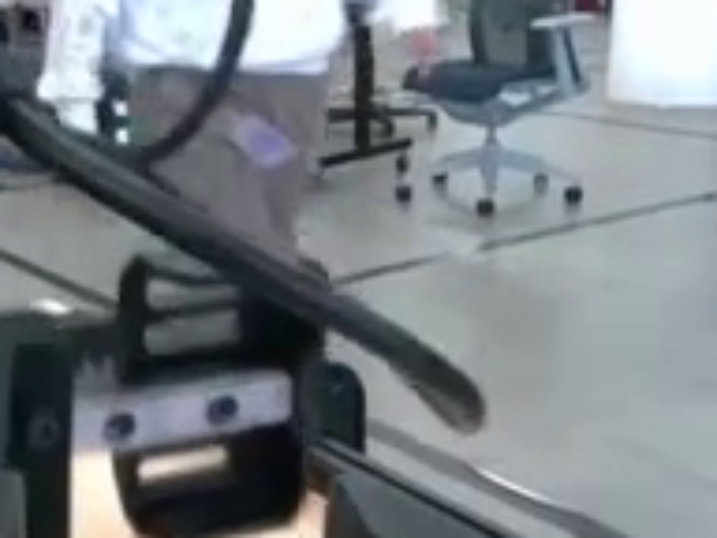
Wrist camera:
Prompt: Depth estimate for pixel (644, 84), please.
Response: 6320 millimeters

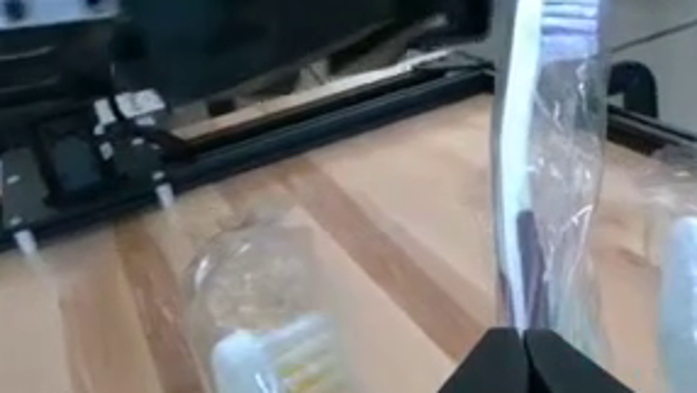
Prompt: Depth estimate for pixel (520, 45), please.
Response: 134 millimeters

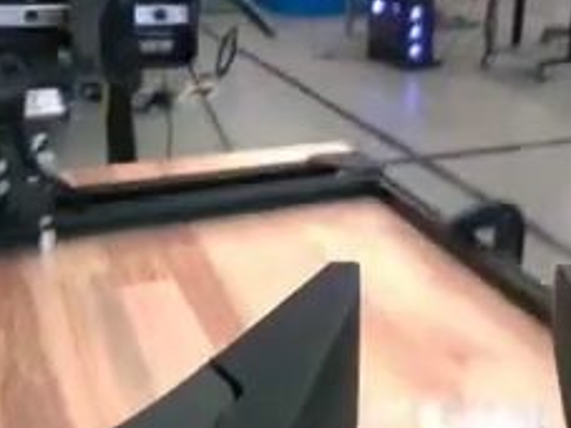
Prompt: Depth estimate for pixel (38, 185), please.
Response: 732 millimeters

